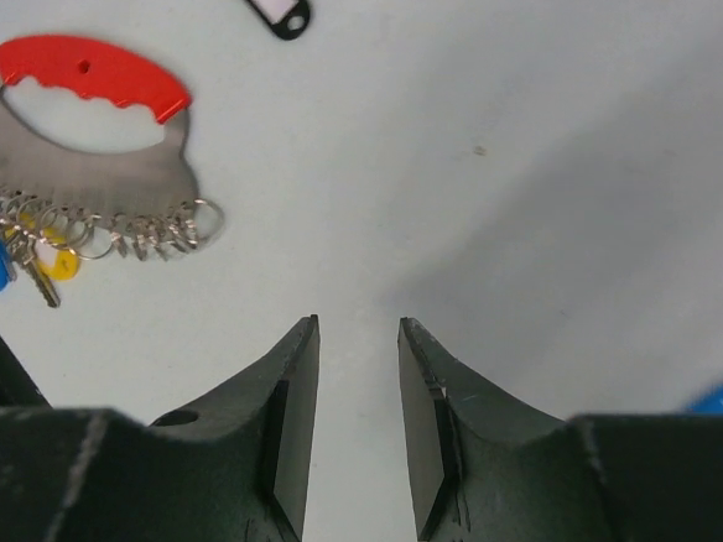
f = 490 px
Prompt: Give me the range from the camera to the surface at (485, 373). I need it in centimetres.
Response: roughly 20 centimetres

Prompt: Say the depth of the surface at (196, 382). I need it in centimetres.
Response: roughly 23 centimetres

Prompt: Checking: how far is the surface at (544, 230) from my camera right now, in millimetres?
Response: roughly 194 millimetres

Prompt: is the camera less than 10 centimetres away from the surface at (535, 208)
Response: nope

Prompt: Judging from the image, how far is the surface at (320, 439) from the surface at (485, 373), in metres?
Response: roughly 0.08 metres

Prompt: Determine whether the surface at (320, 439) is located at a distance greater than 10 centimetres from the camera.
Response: yep

